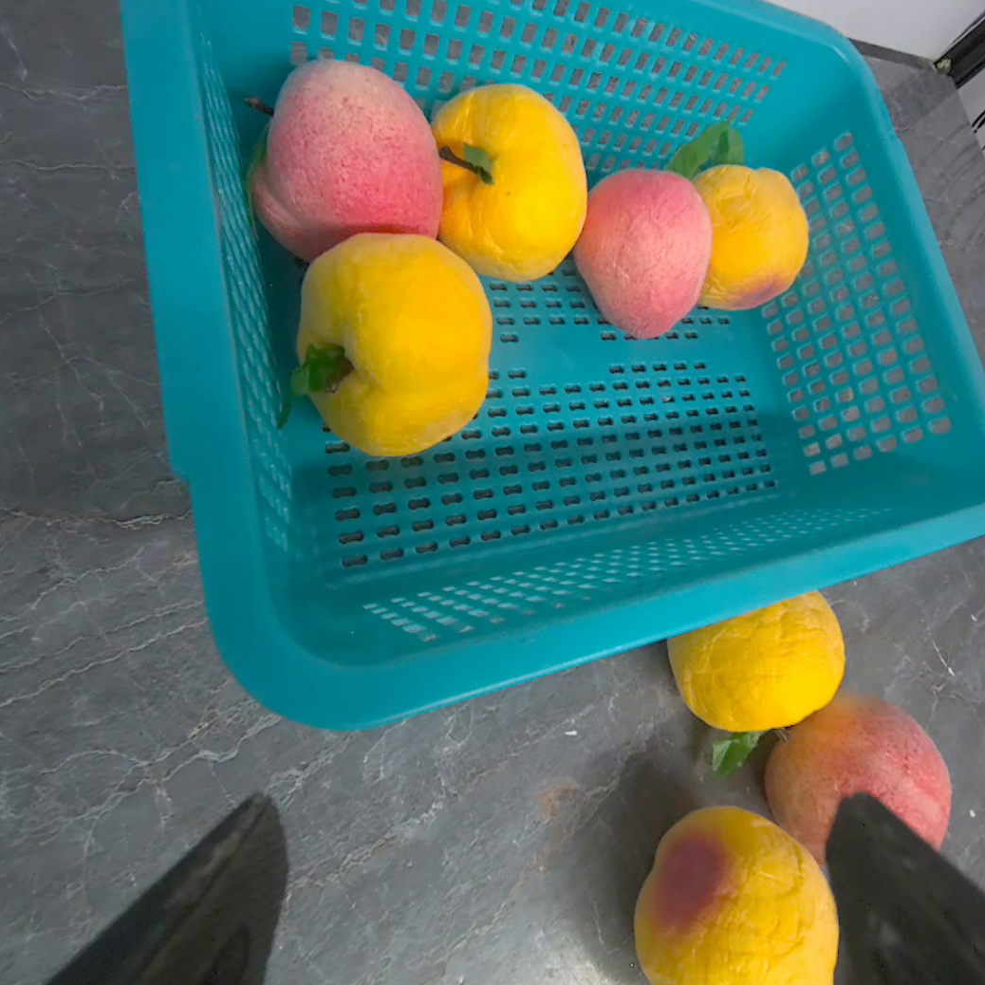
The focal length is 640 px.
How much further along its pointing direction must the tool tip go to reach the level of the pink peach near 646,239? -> approx. 24.4 centimetres
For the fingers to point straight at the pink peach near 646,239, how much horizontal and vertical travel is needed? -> 4.2 centimetres to the right / 4.1 centimetres up
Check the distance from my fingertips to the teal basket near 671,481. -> approx. 26.3 centimetres
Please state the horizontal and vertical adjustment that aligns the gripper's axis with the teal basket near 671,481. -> 6.3 centimetres to the right / 7.8 centimetres down
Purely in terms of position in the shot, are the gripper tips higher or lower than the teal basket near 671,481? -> lower
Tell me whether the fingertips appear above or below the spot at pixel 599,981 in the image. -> above
